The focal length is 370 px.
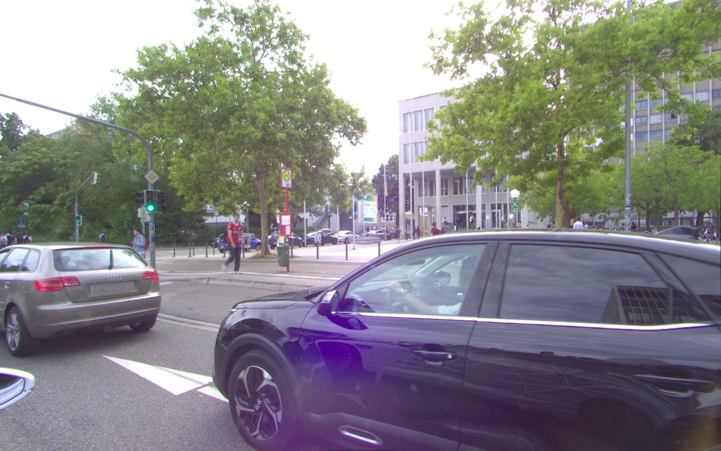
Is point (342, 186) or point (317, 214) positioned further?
point (317, 214)

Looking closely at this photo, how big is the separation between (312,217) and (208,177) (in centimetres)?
4278

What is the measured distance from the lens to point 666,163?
66.9ft

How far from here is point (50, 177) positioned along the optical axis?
46.9m

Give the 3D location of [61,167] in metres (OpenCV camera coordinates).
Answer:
(-32.89, -6.88, 40.41)

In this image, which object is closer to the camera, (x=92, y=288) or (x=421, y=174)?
(x=92, y=288)

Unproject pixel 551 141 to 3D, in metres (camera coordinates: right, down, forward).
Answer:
(4.66, -2.13, 9.03)

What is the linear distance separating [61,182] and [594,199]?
50642 millimetres

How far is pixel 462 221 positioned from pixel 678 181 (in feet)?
115

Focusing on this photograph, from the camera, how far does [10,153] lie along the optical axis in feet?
156

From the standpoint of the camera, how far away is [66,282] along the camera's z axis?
4831 mm

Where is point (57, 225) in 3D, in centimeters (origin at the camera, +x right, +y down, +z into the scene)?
(-3090, -67, 3752)

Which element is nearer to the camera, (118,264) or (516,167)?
(118,264)

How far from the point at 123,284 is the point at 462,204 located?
52.0 m

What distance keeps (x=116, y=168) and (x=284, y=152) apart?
100 ft

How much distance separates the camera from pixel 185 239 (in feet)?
134

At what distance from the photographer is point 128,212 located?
124 ft

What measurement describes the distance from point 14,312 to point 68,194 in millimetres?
44040

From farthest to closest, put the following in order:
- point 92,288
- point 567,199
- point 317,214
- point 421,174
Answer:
point 317,214 > point 421,174 > point 567,199 > point 92,288

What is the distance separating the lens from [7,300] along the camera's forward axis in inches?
194

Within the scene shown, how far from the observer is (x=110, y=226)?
43742 millimetres

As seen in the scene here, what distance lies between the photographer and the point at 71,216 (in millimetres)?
38257

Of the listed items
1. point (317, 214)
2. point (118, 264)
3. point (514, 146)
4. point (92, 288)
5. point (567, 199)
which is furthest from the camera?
point (317, 214)
